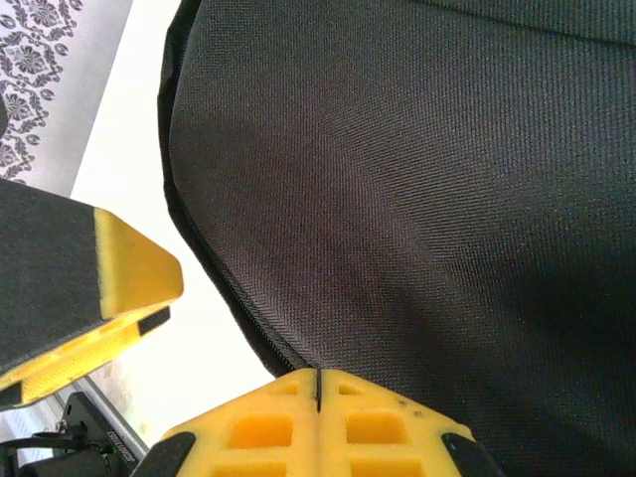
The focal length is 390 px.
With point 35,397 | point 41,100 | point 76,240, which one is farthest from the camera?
point 41,100

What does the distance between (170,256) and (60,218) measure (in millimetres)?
38

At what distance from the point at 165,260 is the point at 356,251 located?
2.61 inches

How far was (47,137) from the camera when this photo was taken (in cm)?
50.1

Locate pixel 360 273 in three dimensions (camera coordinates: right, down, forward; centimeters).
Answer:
(1.3, 1.0, 12.4)

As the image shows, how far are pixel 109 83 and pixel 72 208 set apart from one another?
1.500 feet

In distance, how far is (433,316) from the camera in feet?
0.37

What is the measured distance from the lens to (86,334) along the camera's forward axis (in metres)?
0.11

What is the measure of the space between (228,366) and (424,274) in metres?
0.21

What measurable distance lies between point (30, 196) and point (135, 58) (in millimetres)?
425

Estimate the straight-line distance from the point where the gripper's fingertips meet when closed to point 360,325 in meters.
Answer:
0.03

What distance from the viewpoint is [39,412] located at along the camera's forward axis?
0.44 m

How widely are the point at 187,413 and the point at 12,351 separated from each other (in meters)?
0.24

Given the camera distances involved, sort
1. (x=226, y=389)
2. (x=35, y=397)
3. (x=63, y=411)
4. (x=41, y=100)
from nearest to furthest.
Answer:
(x=35, y=397) → (x=226, y=389) → (x=63, y=411) → (x=41, y=100)

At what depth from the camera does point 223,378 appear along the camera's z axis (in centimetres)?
28.8

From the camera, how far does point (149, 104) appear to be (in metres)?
0.42

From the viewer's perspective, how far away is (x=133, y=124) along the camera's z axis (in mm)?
430

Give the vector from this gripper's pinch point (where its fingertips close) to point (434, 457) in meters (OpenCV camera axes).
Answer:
(0.017, -0.004, -0.036)

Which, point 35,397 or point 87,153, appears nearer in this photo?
point 35,397

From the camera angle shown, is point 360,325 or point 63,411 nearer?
point 360,325

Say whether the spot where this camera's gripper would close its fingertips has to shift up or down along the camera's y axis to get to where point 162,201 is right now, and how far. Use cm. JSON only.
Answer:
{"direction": "up", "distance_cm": 7.5}

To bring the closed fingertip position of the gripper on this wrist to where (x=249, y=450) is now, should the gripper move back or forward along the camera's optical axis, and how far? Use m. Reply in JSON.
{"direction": "back", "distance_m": 0.034}

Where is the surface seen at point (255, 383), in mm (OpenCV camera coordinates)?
(-43, 97, 269)

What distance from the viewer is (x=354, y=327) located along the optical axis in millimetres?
124

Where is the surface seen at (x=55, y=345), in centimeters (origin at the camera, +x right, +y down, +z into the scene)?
(-6.7, 2.6, 9.9)

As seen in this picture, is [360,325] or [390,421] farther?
[360,325]

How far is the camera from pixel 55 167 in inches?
20.32
